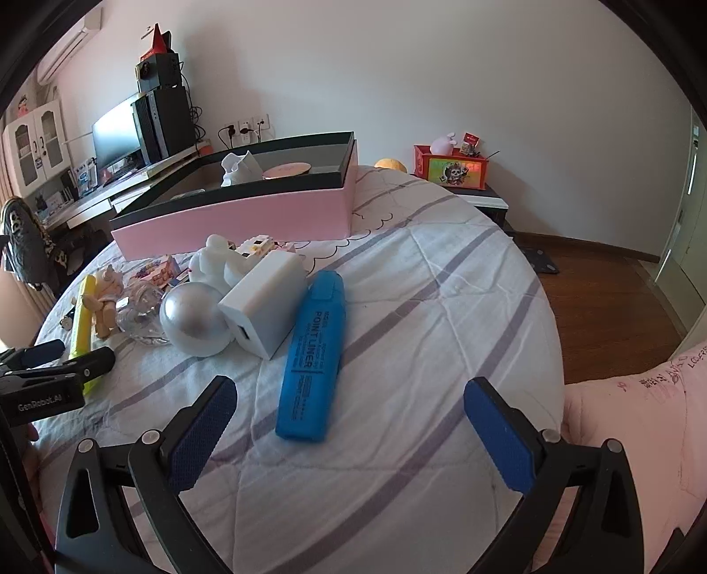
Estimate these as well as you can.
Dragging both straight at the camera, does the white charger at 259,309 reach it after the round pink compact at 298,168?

no

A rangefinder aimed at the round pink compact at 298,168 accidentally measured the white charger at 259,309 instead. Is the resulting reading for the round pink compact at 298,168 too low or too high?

too low

